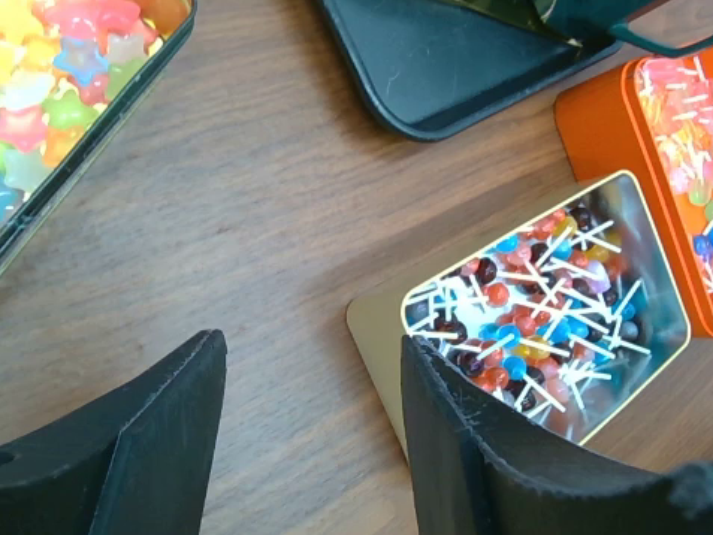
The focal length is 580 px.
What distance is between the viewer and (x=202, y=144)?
0.27 meters

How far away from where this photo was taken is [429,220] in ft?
1.08

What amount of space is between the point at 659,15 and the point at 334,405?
414 millimetres

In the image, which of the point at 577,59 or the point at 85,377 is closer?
the point at 85,377

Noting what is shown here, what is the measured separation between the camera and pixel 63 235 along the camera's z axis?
23.6cm

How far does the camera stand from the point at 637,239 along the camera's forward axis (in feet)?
1.19

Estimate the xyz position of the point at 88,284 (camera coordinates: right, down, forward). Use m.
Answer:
(-0.111, 0.007, 0.239)

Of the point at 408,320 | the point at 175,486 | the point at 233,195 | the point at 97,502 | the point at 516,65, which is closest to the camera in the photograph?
the point at 97,502

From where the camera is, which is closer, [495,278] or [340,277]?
[340,277]

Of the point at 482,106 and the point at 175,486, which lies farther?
the point at 482,106

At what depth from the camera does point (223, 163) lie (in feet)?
0.90

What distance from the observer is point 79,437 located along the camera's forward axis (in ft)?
0.27

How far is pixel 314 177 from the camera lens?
29.6 cm

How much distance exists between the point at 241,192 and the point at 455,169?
133 millimetres

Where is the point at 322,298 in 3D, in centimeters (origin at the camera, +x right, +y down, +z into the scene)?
(-1.7, 1.5, 29.1)

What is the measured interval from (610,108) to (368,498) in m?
0.27

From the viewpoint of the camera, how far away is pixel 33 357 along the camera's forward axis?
0.743ft

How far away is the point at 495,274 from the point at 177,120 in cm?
18.7

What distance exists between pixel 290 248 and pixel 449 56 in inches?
6.29

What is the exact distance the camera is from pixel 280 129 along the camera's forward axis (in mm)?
289

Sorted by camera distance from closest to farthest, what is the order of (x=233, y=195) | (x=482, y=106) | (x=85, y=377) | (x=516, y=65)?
(x=85, y=377), (x=233, y=195), (x=482, y=106), (x=516, y=65)

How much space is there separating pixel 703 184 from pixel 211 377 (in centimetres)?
44.9

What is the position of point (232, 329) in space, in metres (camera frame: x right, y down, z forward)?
(-0.057, 0.028, 0.267)
